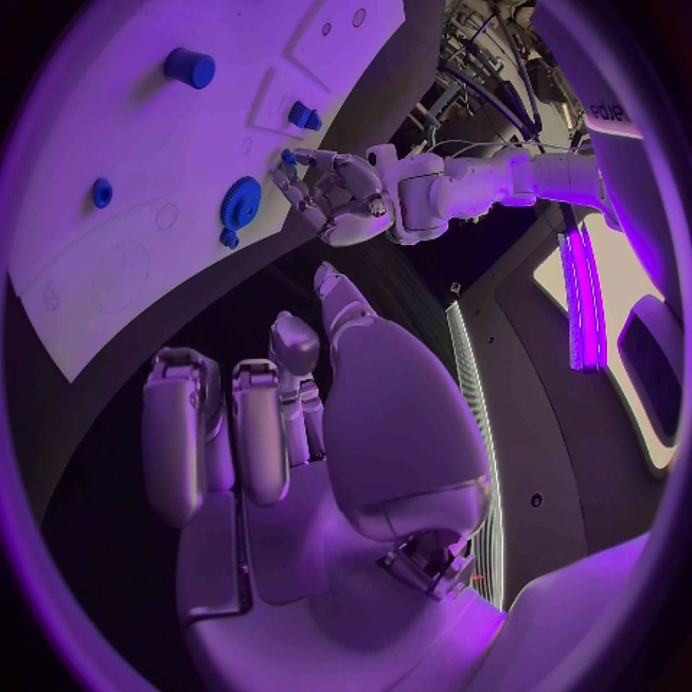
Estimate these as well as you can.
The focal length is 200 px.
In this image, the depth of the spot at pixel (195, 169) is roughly 12 cm.
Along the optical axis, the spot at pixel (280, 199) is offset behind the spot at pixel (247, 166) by 12 cm.
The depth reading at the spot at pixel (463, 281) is 254 cm.
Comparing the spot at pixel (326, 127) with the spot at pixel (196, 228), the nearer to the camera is the spot at pixel (196, 228).
